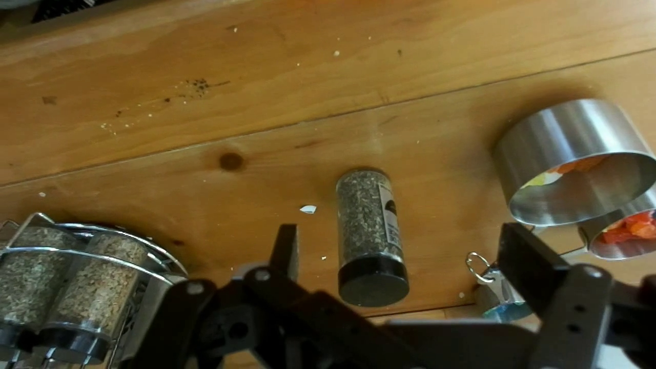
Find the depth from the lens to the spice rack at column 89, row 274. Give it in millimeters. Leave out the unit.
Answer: 273
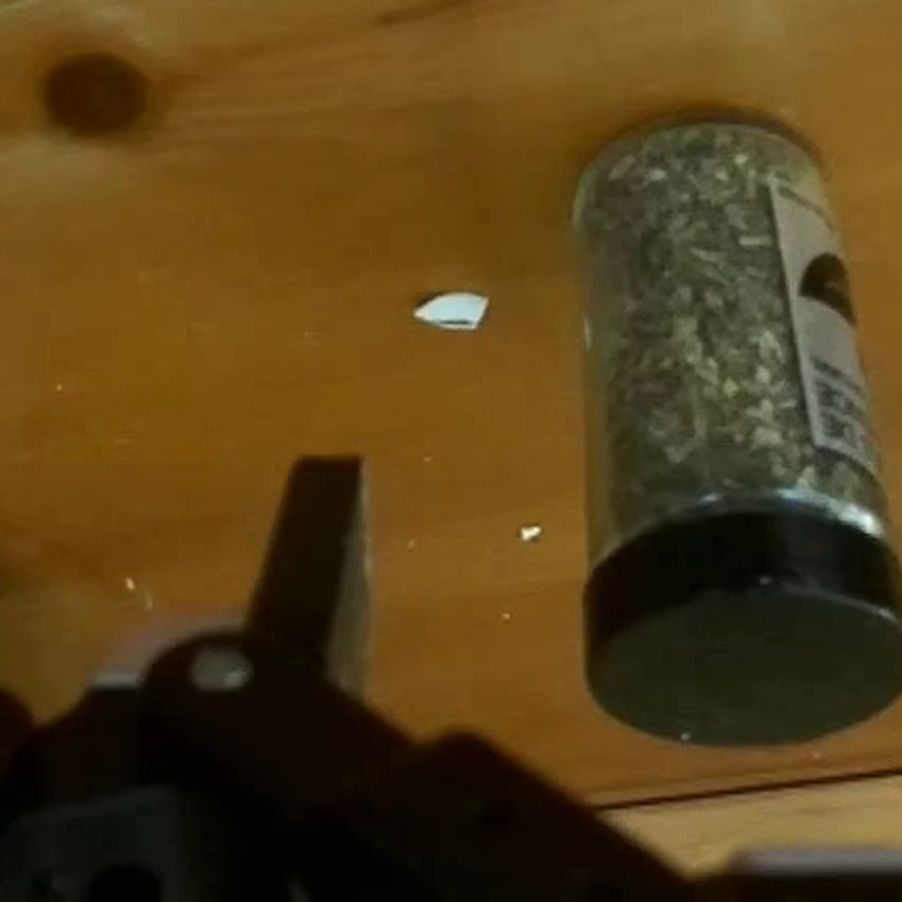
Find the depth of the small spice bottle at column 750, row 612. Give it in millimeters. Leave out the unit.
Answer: 197
